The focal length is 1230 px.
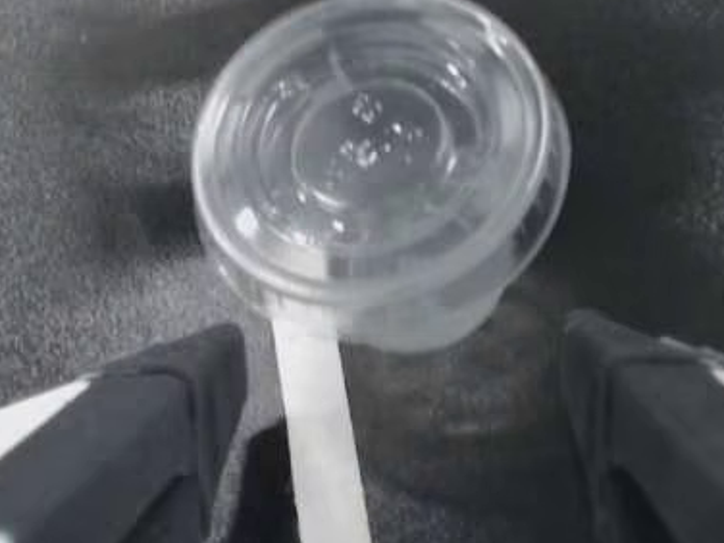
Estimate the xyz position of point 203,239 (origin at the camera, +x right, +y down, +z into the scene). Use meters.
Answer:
(-0.024, -0.005, 0.187)

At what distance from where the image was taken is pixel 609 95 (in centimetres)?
18.4

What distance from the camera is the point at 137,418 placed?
0.09 m

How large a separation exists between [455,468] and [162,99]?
79mm

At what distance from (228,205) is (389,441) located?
40 mm

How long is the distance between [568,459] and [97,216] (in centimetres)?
8.3

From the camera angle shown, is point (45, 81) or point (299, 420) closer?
point (299, 420)

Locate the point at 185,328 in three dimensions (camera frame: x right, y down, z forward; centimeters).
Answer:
(-2.6, 0.8, 18.1)

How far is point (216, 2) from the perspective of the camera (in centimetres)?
20.6

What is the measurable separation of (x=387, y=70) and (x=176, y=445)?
0.07 metres

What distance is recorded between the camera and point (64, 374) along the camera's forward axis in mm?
181

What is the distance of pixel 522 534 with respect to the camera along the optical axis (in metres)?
0.16

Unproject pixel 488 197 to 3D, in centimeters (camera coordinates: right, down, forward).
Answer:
(1.5, -0.9, 14.7)

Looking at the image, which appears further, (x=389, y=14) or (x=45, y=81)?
(x=45, y=81)

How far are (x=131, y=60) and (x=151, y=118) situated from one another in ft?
0.04

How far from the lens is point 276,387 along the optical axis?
0.17 m

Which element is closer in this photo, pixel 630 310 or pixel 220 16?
pixel 630 310

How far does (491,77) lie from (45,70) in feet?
0.29

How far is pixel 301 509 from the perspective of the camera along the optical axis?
0.16 m

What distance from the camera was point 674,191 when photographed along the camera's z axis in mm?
175

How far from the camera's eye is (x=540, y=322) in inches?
6.70
